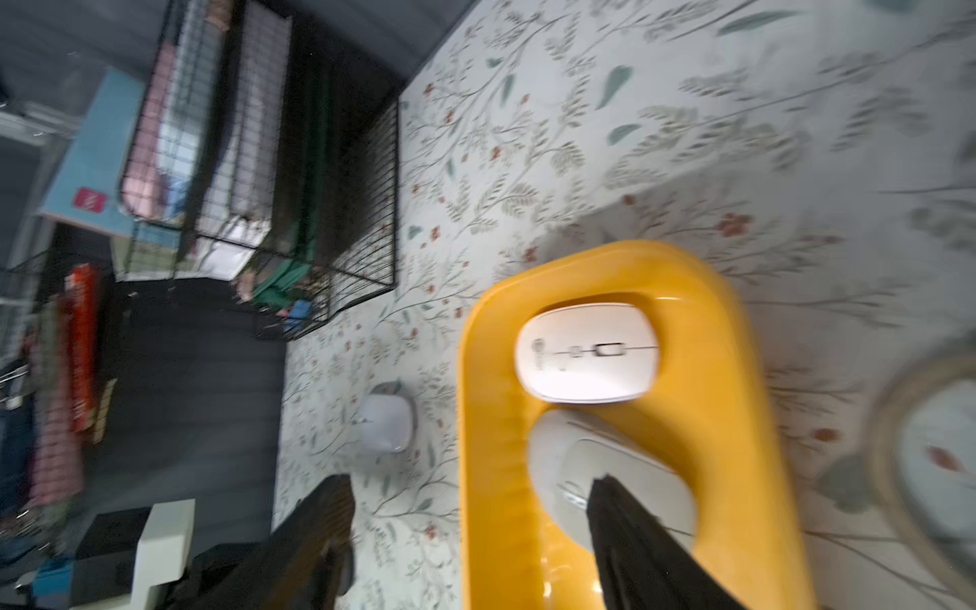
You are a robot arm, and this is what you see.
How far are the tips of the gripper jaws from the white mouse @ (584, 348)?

136 millimetres in a straight line.

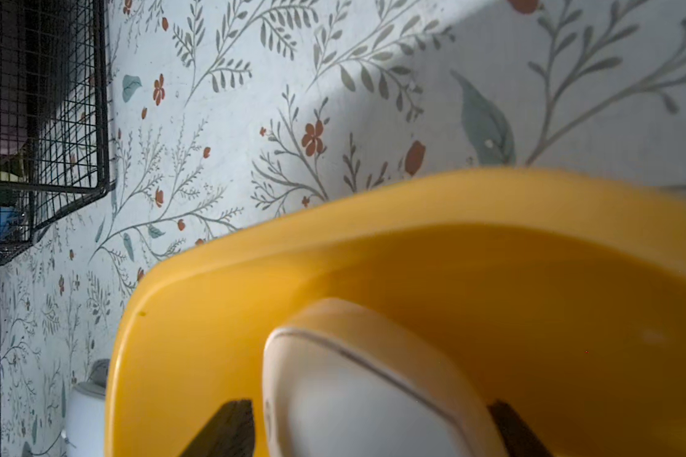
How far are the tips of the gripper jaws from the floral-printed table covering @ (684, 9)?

108 millimetres in a straight line.

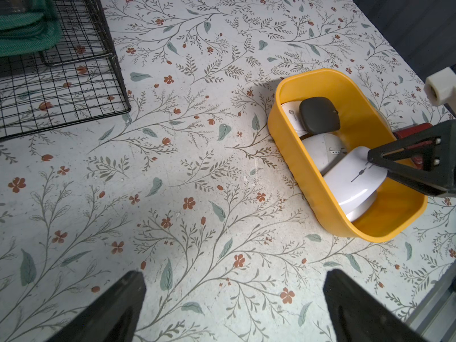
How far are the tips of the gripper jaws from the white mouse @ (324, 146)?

251 millimetres in a straight line.

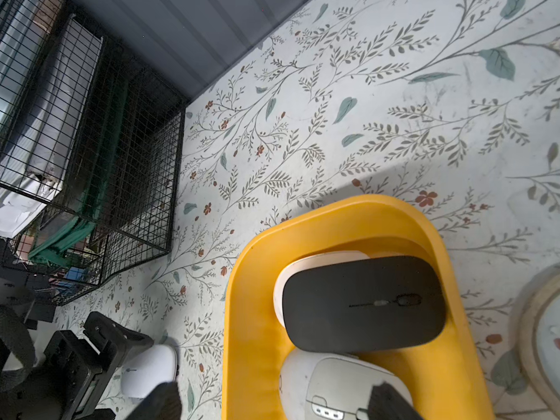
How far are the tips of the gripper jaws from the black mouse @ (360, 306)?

110 millimetres in a straight line.

